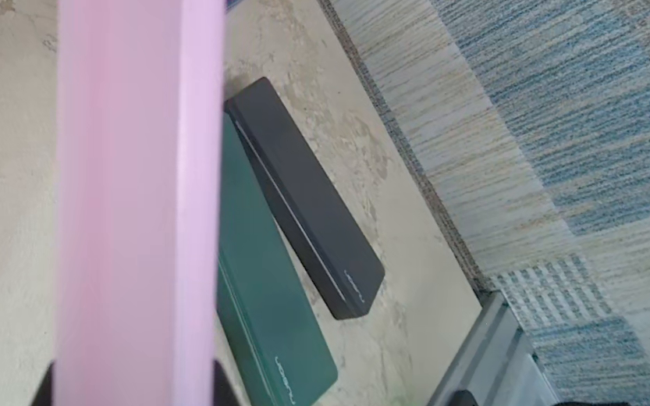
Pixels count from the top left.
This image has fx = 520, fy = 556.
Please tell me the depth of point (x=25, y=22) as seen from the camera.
12in.

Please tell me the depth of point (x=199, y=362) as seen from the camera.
3in.

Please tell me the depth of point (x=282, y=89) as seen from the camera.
22in.

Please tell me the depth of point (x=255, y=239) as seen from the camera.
16in.

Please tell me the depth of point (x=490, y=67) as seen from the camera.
29in.

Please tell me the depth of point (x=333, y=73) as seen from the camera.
26in.

